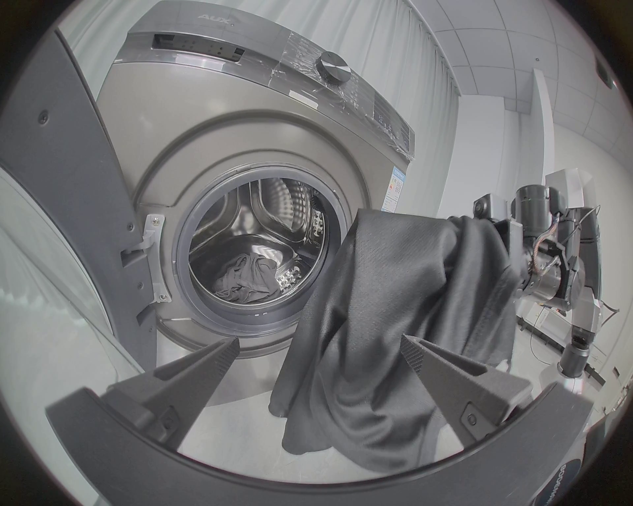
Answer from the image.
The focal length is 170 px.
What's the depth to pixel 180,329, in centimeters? It's roughly 23.0cm from the lens.
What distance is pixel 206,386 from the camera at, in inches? I'd estimate 2.4in.
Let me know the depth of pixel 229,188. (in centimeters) About 19.8cm from the camera.
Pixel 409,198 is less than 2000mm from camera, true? yep
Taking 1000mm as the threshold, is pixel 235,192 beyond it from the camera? nope
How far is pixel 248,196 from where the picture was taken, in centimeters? About 46.5cm.
